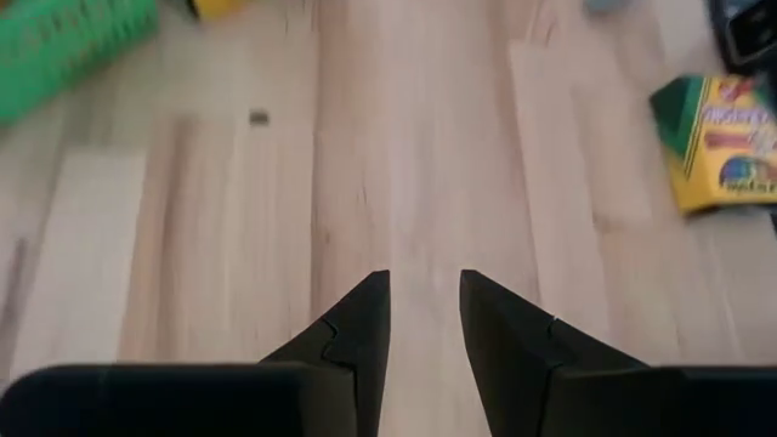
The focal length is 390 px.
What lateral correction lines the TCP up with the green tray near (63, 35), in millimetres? 178 mm left to line up with the green tray near (63, 35).
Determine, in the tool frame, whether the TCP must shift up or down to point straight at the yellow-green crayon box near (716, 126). In the end effector's frame, the vertical direction toward the yellow-green crayon box near (716, 126) is up.
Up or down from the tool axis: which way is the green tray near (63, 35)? In the tool frame, pointing straight at the green tray near (63, 35) requires the gripper to move up.
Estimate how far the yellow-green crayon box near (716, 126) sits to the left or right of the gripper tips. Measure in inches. Close to 8.4 in right.
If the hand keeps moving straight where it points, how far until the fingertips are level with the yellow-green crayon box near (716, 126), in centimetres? 18.0 cm from the fingertips.
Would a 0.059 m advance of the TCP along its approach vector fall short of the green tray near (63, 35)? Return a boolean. True
